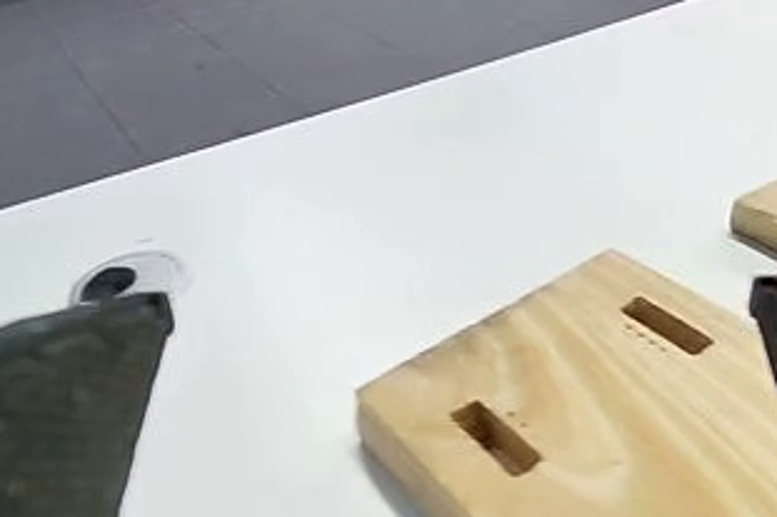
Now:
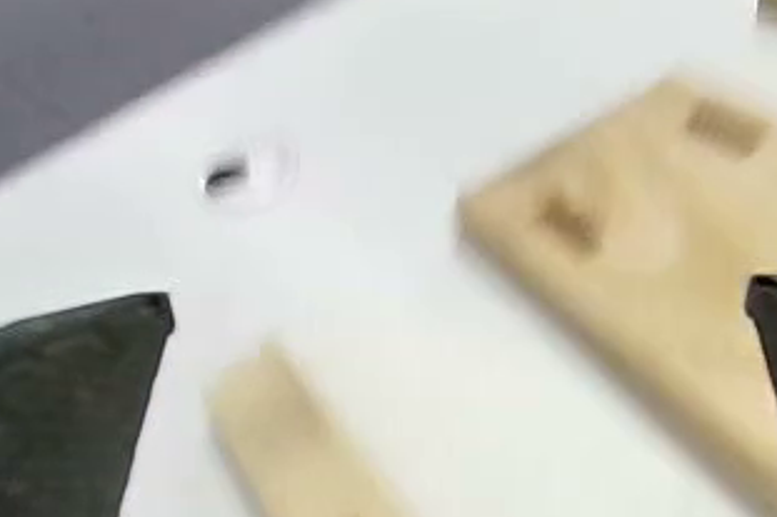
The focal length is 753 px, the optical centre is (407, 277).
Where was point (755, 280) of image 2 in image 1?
on the gripper
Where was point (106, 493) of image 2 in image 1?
on the gripper
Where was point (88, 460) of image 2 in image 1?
on the gripper
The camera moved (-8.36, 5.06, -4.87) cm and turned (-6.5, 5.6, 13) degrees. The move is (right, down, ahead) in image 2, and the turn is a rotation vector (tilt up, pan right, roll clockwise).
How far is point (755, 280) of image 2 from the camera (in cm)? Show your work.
Same point in image 1: it moves with the camera, so can't triangulate
Depth by eye: about 9.7 cm
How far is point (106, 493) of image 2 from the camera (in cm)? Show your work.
Same point in image 1: it moves with the camera, so can't triangulate
Depth by eye: about 8.3 cm
